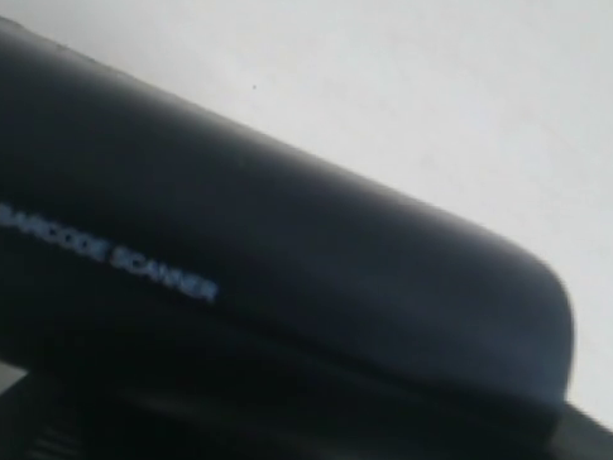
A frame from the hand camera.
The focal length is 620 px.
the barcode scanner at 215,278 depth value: 0.073 metres
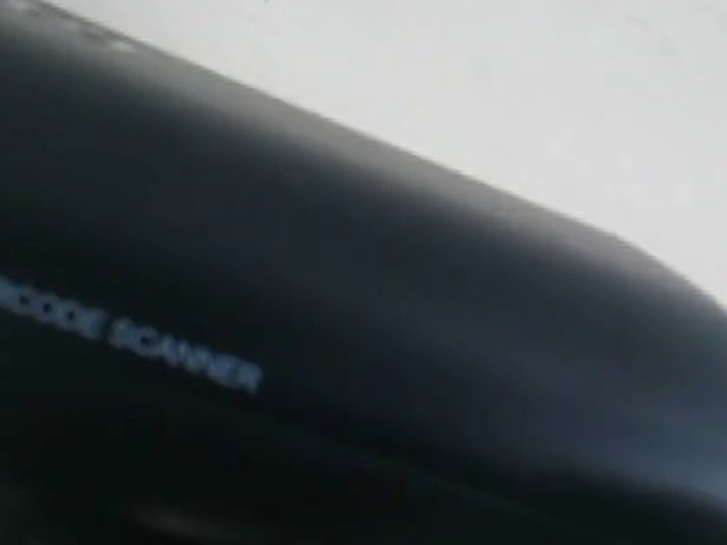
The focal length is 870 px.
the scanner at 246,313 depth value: 0.072 metres
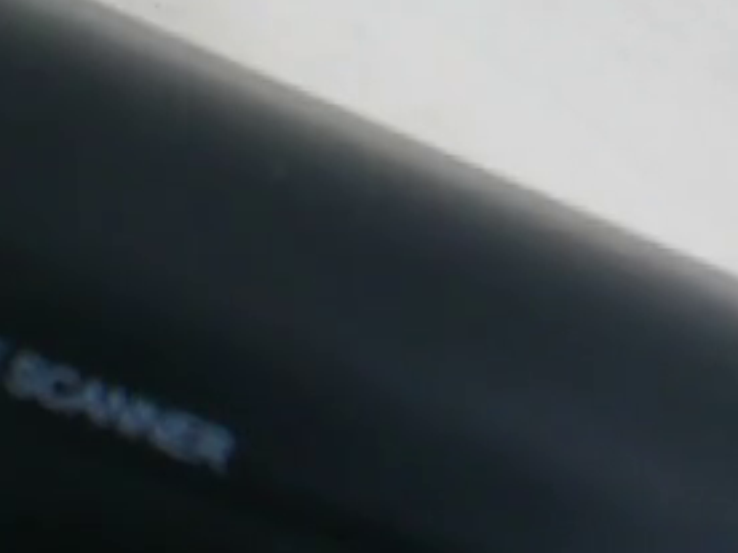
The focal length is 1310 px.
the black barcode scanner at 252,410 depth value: 0.072 metres
